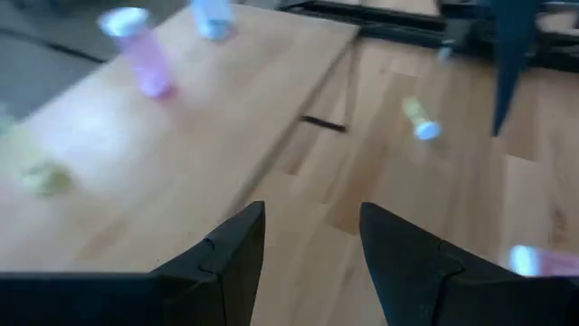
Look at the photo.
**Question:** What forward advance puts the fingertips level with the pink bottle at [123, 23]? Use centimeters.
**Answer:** 11.6 centimeters or so.

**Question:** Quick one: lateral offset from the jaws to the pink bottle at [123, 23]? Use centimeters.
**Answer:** Looks like 12.2 centimeters left.

